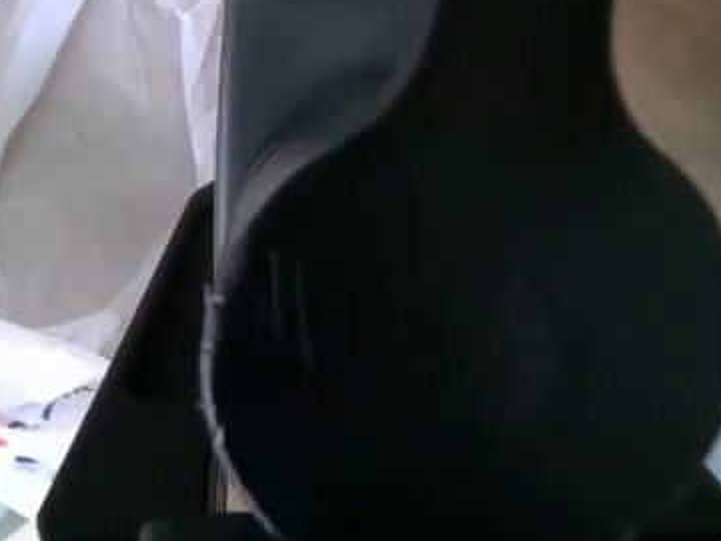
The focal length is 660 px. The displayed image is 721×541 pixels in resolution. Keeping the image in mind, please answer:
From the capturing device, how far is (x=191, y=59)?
0.260 m

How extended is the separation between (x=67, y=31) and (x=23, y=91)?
33 millimetres

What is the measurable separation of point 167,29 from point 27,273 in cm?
12.1

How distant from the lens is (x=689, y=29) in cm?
22.9

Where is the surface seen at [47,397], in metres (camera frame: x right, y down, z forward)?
(-0.096, 0.039, 0.193)

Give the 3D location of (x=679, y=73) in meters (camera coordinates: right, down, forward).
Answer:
(0.105, -0.066, 0.227)

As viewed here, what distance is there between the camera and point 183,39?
10.33 inches

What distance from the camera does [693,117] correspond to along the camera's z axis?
225 millimetres

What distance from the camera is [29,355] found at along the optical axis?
21.0cm

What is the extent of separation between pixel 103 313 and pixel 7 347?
4.7 cm

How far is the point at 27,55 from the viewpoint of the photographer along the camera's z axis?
10.74 inches

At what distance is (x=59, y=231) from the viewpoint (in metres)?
0.265

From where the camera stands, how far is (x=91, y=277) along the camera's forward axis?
25.9 centimetres

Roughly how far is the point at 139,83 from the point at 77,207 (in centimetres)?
5.9

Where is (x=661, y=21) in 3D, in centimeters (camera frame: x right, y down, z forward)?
(10.1, -8.5, 23.2)

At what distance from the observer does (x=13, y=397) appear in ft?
0.621

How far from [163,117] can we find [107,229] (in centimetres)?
5.2
